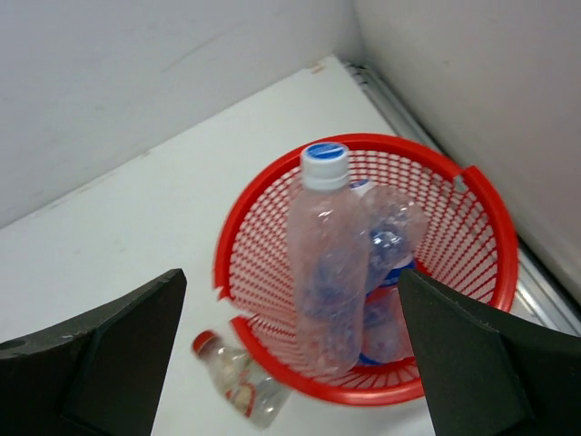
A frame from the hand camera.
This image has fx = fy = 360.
pixel (401, 227) distance from viewpoint (millimetres) = 329
pixel (248, 214) observed depth (millimetres) = 370
depth at pixel (498, 24) (millimetres) = 344
